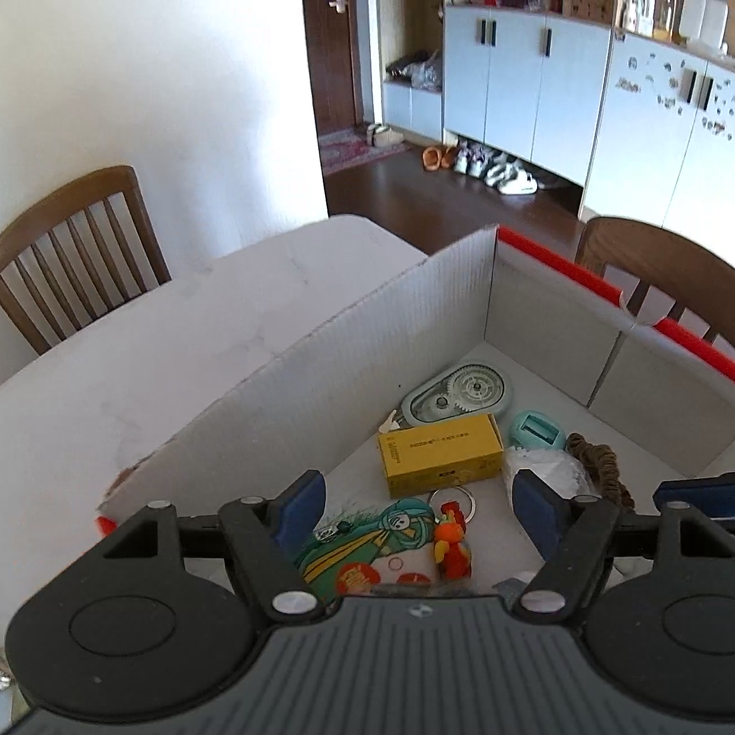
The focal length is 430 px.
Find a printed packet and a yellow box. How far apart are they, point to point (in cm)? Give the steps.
Printed packet: at (368, 543), depth ≈ 20.1 cm
Yellow box: at (440, 455), depth ≈ 24.0 cm
Gap across the image ≈ 5.4 cm
Depth gap = 24.0 - 20.1 = 3.9 cm
Total distance = √(gap across the image² + depth gap²) = √(5.4² + 3.9²) = 6.7 cm
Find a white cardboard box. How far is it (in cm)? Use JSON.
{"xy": [340, 385], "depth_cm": 23.0}
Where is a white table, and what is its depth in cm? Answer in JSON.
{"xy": [142, 351], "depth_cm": 34.2}
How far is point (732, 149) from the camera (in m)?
1.069
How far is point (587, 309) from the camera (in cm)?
24.2
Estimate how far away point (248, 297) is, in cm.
38.4
